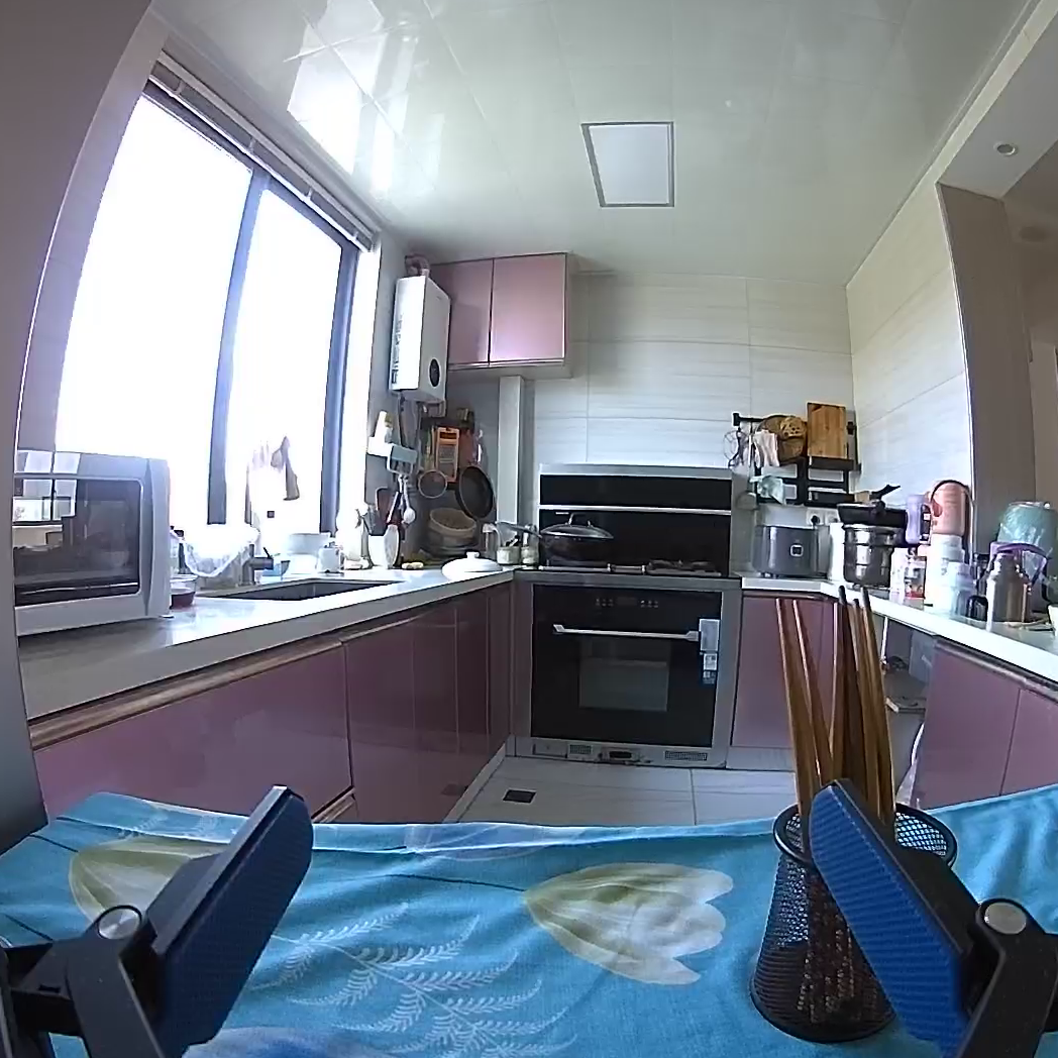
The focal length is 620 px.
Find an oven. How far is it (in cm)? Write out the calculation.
Location: (634, 660)
Endpoints: (530, 661), (734, 674)
Span in the image = √((734 - 530)² + (674 - 661)²) = 204 px
Actual span ≈ 82.9 cm
Distance from the camera = focal length × actual span / span in the image = 620 × 82.9 / 204 = 252.0 cm
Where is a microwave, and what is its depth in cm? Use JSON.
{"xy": [90, 524], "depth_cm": 68.2}
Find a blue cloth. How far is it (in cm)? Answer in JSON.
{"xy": [489, 1044], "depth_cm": 23.3}
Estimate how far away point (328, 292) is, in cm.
218.7
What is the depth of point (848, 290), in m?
2.597
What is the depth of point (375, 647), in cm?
130.9
